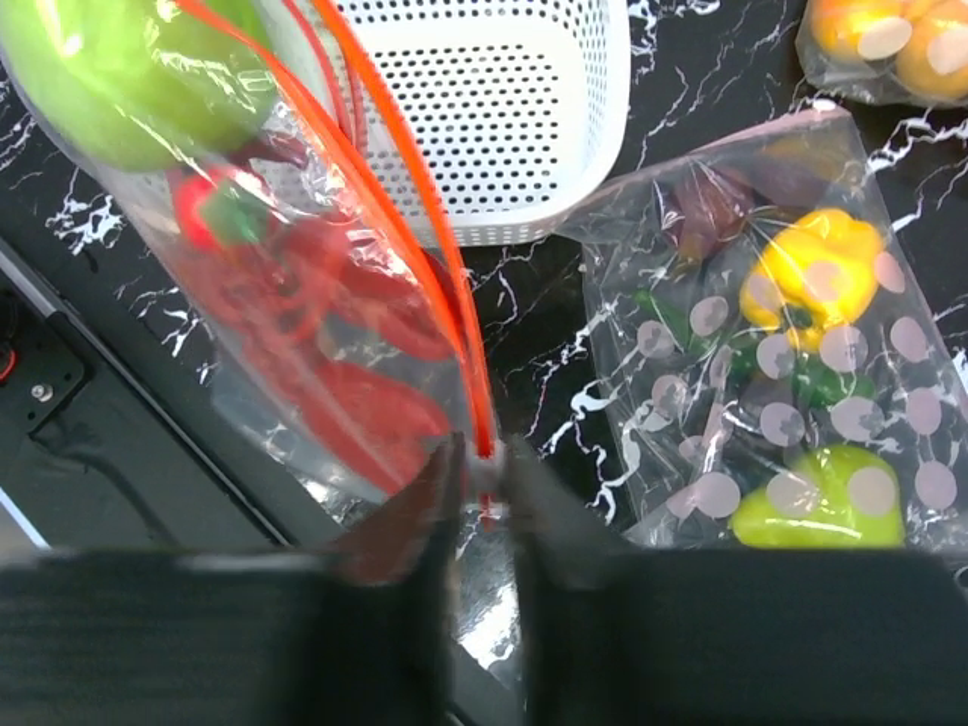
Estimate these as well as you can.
<question>To tap the green apple near (x=838, y=498) on the edge farthest from the gripper, which edge should the gripper aim for, right or left as seen by the camera?</question>
<answer>Right</answer>
<question>To slip past the green apple near (x=838, y=498) without contact, should the gripper travel along the right or left part of the frame?</question>
<answer>Left</answer>
